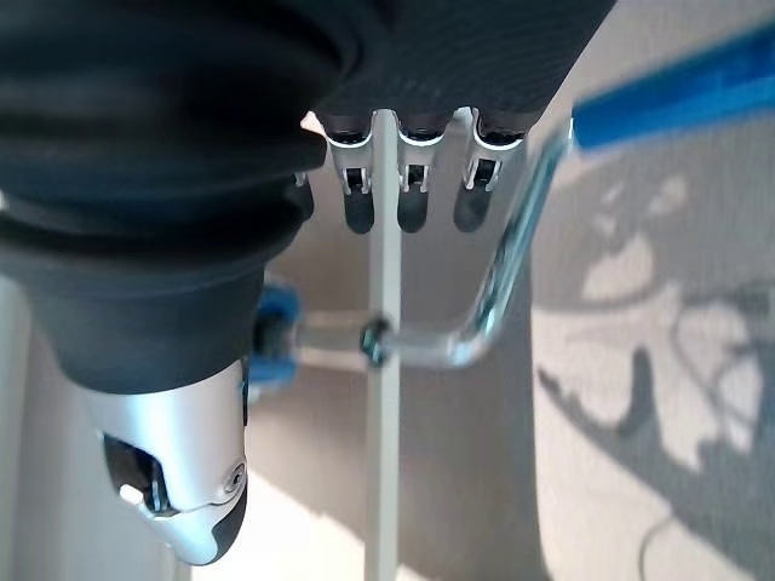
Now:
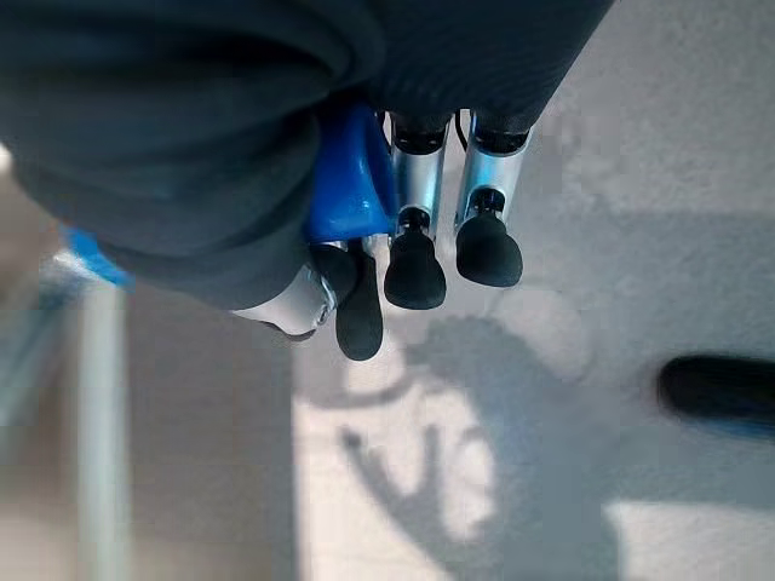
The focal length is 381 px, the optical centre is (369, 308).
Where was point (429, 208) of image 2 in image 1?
moved
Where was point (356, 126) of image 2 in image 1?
moved
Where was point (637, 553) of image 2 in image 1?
out of view
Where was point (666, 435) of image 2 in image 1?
out of view
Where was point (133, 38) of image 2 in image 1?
on the gripper
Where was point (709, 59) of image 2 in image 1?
out of view
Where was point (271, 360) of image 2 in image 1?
[471, 300]
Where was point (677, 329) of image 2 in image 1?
out of view
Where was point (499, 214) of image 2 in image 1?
on the gripper
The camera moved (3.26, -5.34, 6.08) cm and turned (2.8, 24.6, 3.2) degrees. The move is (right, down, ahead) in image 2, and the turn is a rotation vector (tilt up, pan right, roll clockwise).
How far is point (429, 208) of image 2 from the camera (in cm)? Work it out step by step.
In image 1: it moved, so can't triangulate
Depth by eye ~ 13.4 cm
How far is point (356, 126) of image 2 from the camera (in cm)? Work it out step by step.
In image 1: it moved, so can't triangulate
Depth by eye ~ 8.7 cm
